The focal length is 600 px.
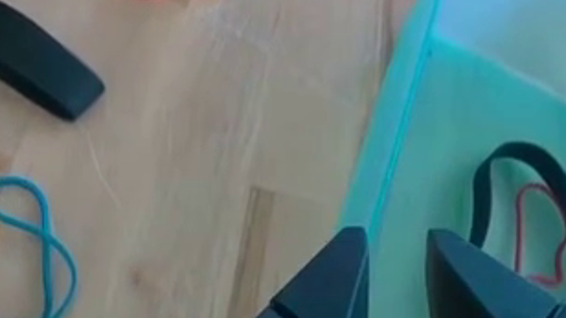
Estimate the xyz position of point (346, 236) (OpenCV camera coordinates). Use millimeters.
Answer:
(11, 13, 101)

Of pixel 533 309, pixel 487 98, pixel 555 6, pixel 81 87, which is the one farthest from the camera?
pixel 487 98

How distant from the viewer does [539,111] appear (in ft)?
1.050

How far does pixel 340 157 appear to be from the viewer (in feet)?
0.886

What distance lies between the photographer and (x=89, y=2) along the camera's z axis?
0.267 meters

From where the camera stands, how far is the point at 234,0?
11.43 inches

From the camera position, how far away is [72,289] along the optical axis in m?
0.213

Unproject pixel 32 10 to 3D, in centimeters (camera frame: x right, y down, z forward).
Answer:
(-10.1, -6.1, 25.8)

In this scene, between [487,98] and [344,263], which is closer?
[344,263]

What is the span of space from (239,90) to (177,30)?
0.128ft

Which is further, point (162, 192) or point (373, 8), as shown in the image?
point (373, 8)

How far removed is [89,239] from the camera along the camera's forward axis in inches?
8.83

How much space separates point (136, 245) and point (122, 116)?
5.4 cm

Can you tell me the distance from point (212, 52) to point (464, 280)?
0.210m

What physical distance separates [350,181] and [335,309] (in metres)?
0.194

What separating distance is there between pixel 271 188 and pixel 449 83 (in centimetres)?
12.0

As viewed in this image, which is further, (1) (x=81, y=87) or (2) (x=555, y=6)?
(2) (x=555, y=6)

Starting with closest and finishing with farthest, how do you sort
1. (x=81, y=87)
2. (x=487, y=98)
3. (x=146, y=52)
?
1. (x=81, y=87)
2. (x=146, y=52)
3. (x=487, y=98)

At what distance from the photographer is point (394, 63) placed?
28.5cm

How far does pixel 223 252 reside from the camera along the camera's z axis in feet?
0.773

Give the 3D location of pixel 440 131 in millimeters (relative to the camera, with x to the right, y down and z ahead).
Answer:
(79, -14, 293)

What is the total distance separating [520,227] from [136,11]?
0.668 feet

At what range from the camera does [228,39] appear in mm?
280
